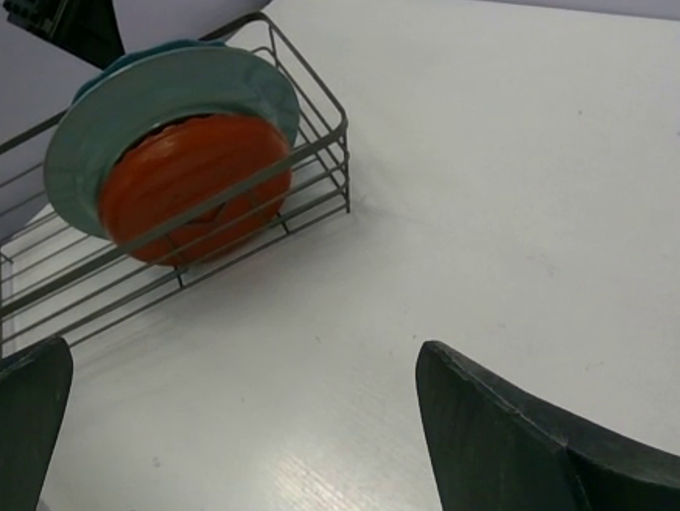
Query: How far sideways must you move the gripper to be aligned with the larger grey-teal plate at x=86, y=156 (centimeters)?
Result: Roughly 12.9 cm left.
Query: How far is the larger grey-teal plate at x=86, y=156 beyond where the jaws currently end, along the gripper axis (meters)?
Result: 0.278 m along the approach axis.
